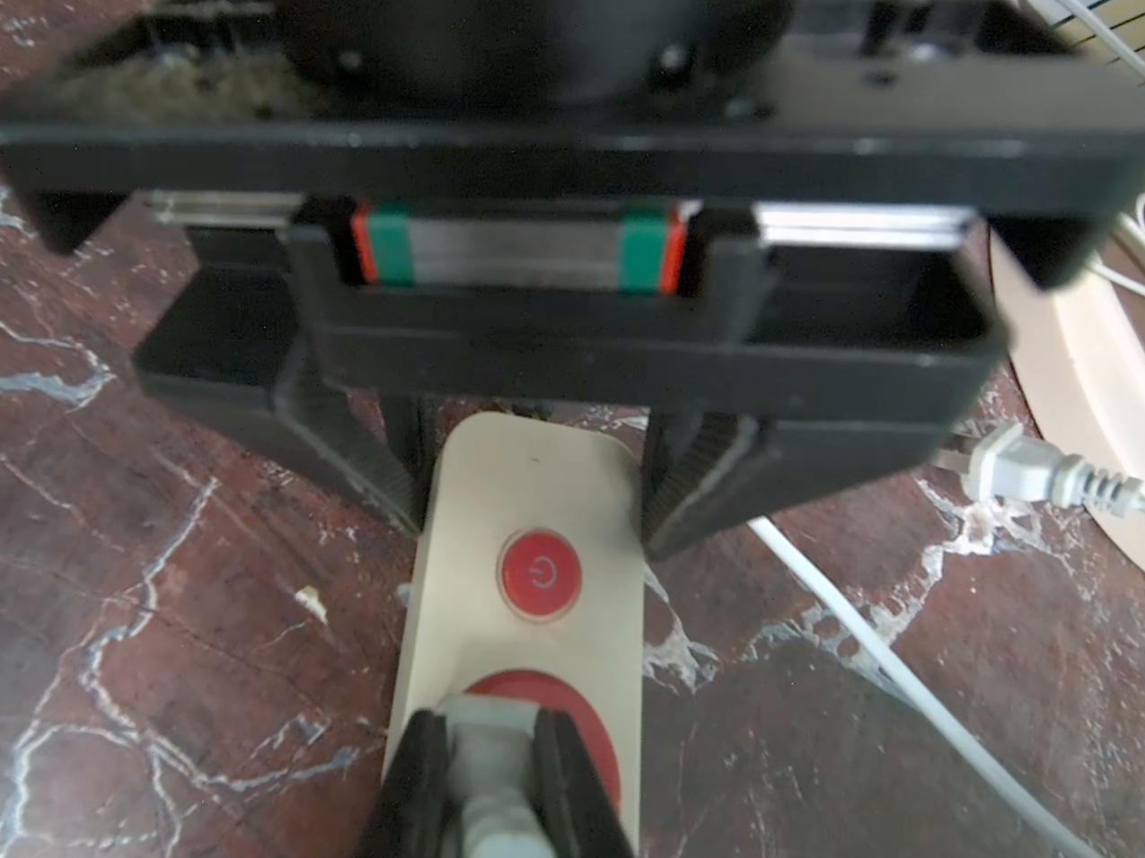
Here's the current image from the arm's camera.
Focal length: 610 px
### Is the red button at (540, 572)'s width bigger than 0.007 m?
yep

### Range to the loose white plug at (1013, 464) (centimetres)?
I'd estimate 19.0 cm.

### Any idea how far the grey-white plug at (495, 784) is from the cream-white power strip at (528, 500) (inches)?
Somewhere around 2.2 in.

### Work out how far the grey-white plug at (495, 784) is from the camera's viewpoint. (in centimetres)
7.8 cm, roughly.

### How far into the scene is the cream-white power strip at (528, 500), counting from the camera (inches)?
Roughly 5.0 in.

